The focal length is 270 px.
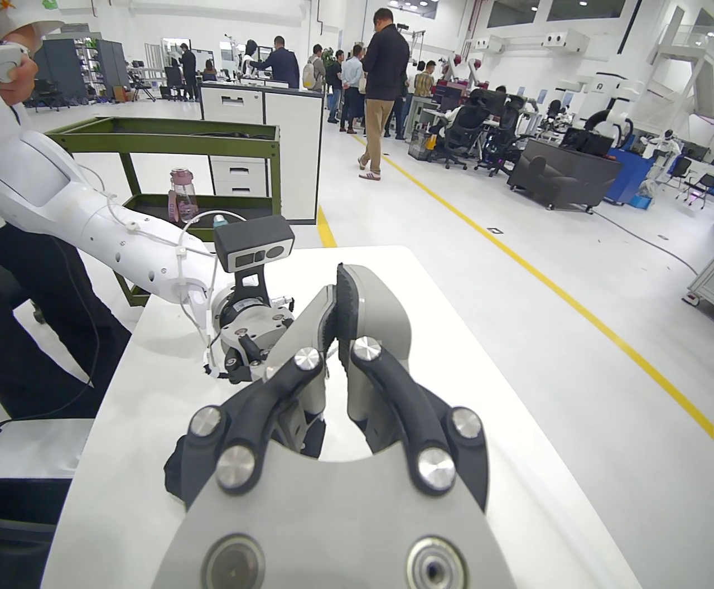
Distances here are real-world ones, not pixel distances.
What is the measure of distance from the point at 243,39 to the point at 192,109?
2.359 meters

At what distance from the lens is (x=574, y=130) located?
2.910 metres

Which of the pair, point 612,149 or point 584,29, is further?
point 584,29

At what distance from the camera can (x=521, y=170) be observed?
347.4cm

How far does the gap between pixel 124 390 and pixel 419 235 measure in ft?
7.026

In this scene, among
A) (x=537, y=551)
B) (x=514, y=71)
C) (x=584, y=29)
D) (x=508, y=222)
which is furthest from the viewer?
(x=514, y=71)

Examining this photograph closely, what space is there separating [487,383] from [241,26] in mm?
7810

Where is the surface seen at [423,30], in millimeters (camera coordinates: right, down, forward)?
(1747, -5652, 5598)

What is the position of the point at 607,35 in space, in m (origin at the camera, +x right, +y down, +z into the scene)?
(4.638, -4.385, 3.991)

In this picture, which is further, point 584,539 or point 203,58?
point 203,58

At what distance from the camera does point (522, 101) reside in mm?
4011

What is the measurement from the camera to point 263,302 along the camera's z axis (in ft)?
1.020

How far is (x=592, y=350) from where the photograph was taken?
1.361m

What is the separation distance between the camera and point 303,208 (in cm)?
214.6

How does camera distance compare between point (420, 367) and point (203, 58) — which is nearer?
point (420, 367)

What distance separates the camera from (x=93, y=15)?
15.538 ft

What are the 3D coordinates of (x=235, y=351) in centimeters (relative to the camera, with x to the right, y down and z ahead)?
(-10.8, 6.5, 26.0)

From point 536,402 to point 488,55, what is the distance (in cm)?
791.8

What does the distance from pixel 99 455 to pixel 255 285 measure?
0.926 ft

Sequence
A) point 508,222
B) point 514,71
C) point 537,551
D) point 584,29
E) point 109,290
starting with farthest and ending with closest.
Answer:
point 514,71 → point 584,29 → point 508,222 → point 109,290 → point 537,551

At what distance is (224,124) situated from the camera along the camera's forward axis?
3.522 feet

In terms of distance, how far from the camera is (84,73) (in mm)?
4333

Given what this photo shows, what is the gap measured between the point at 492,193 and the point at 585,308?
2234 mm
